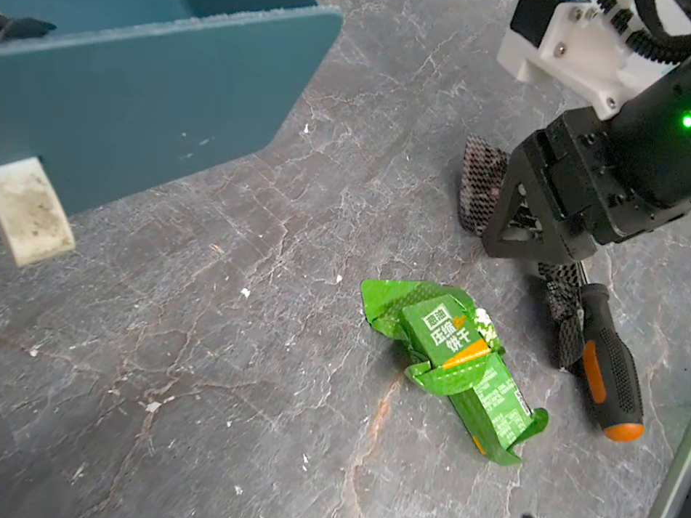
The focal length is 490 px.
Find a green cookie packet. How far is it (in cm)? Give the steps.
Position in the image: (429, 317)
Edges: (385, 280), (533, 434)
Apparent span = sqrt((533 - 385)^2 + (434 - 280)^2) = 214 px
Real span ≈ 11.2 cm
Depth = focal length * real span / apparent span = 490 * 11.2 / 214 = 25.6 cm
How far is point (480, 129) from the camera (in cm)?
38.2
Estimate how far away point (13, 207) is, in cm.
10.9
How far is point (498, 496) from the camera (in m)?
0.256
